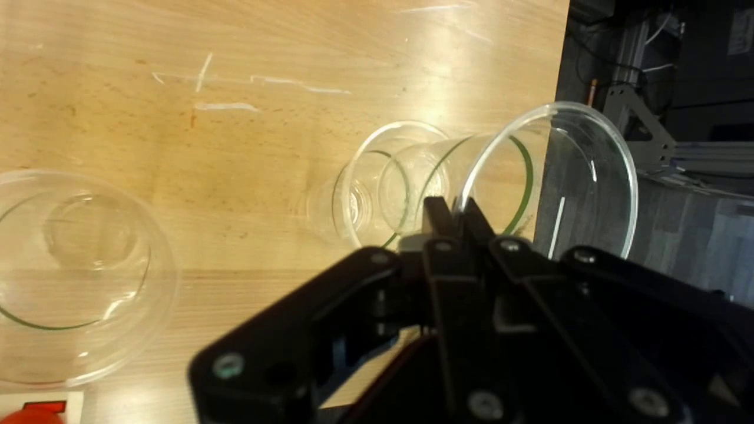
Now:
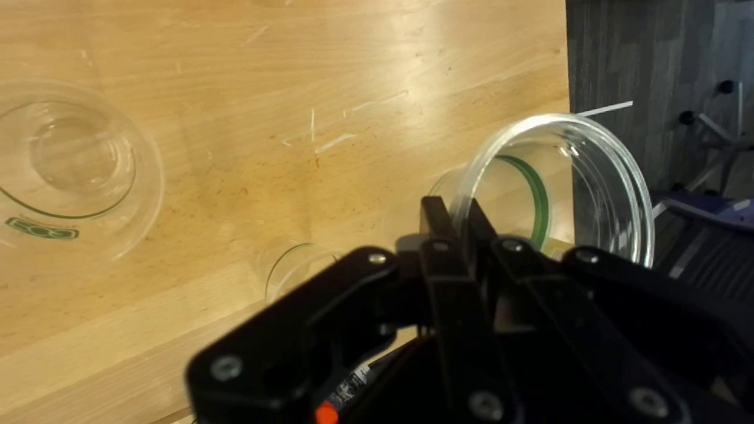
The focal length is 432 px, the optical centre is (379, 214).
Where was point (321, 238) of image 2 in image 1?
[163, 221]
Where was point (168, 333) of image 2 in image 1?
out of view
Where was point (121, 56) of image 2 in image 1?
out of view
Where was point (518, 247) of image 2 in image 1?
on the gripper
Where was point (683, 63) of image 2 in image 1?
[680, 259]
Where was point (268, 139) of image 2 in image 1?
[134, 61]
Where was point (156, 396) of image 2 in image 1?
out of view
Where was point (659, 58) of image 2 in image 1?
[658, 245]
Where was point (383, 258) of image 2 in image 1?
on the gripper
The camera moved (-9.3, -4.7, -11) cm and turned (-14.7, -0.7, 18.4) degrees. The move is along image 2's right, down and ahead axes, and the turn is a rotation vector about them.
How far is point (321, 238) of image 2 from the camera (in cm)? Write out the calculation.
Same point in image 1: (163, 221)
Lens distortion: small
Without the rotation = (163, 221) rotated by (14.7, 0.7, -18.4) degrees = (163, 179)
Disparity in x = 163 - 321 = -158 px
Pixels from centre = 163 - 379 = -216 px
Depth = (focal length × move right - pixels from centre × move ahead) / disparity = (432 × (-9.3) - (-216) × (-11)) / (-158) = (-4017.6 - 2376) / (-158) = -6393.6 / (-158) = 40.5 cm
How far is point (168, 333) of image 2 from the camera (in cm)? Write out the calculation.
Same point in image 1: out of view, so can't triangulate
Depth ≈ 35.4 cm
